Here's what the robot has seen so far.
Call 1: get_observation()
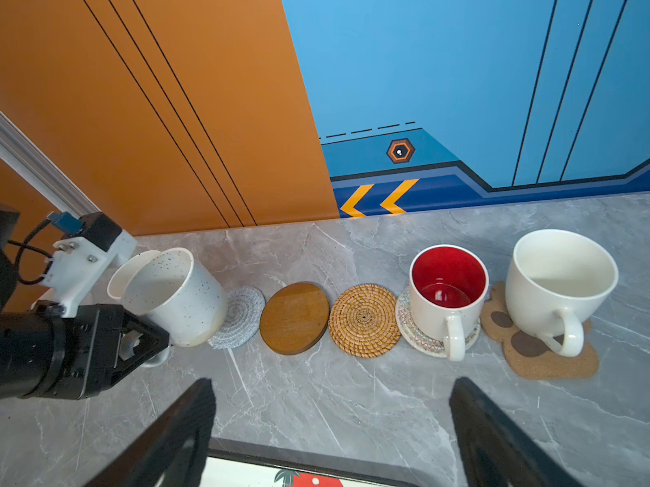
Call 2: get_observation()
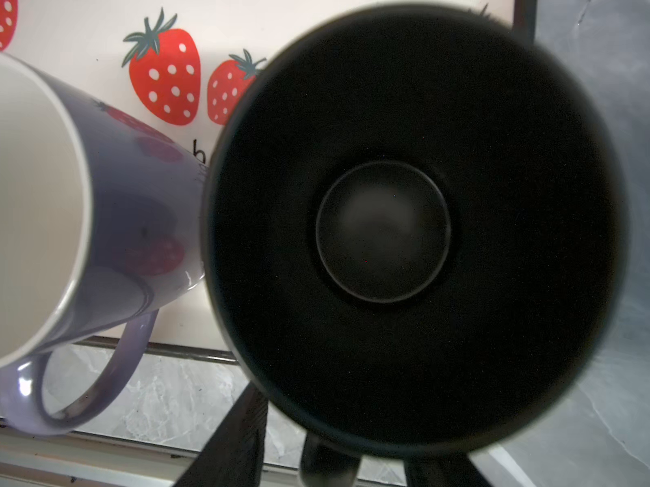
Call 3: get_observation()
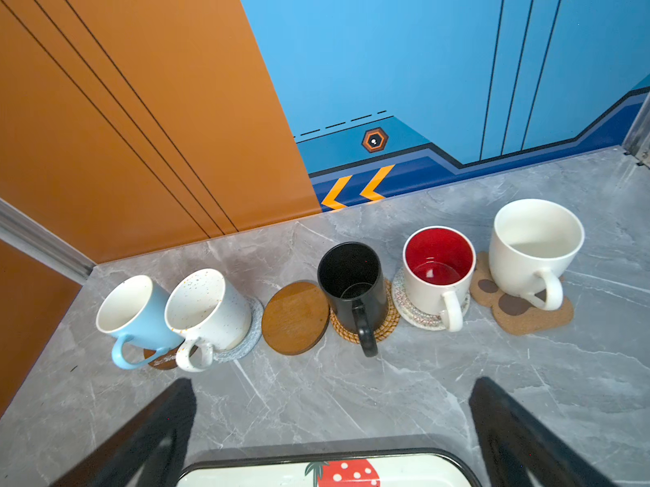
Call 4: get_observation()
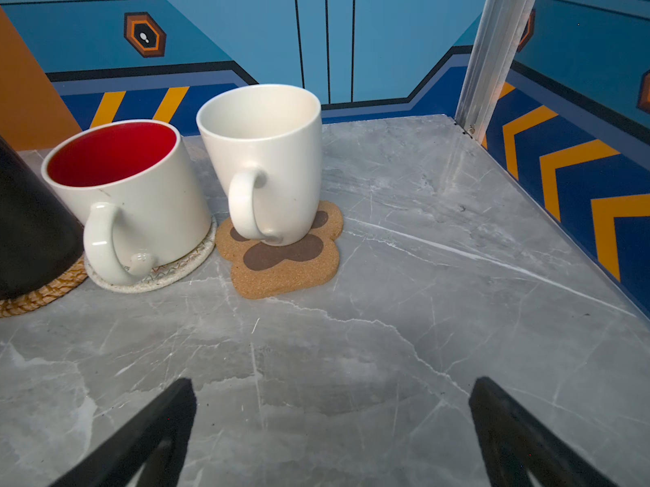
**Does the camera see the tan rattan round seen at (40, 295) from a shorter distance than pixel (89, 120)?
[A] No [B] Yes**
[B] Yes

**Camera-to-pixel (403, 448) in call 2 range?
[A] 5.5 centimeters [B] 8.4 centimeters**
[A] 5.5 centimeters

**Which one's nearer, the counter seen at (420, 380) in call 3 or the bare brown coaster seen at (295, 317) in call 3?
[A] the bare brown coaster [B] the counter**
[B] the counter

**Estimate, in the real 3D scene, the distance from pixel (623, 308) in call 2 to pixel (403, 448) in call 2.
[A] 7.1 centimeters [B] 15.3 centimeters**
[B] 15.3 centimeters

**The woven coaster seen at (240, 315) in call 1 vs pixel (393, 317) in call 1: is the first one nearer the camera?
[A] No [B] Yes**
[A] No

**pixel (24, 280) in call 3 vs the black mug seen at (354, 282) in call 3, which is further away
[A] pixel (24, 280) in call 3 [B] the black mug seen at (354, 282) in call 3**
[A] pixel (24, 280) in call 3

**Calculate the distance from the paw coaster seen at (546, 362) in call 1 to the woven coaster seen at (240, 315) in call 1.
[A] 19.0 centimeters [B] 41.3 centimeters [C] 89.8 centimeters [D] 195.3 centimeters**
[B] 41.3 centimeters

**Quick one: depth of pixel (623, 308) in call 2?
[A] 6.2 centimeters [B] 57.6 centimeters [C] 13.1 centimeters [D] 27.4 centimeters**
[C] 13.1 centimeters

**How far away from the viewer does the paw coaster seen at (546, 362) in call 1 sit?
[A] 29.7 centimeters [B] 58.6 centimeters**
[A] 29.7 centimeters

